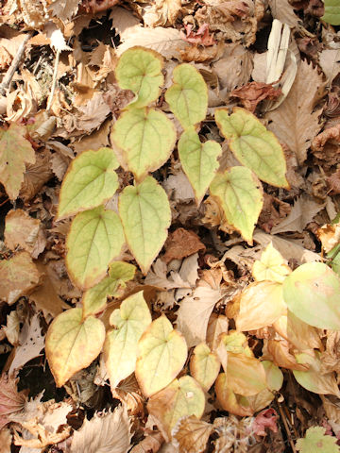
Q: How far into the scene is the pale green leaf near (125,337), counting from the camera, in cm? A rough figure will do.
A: Approximately 38 centimetres.
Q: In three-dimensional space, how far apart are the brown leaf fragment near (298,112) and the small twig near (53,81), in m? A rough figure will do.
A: Just about 0.18 metres.
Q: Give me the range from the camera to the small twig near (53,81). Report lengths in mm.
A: It's about 457 millimetres away.
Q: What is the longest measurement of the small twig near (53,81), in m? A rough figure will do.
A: That's around 0.05 metres.
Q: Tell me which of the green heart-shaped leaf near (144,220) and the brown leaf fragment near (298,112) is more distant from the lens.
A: The brown leaf fragment sits farther back.
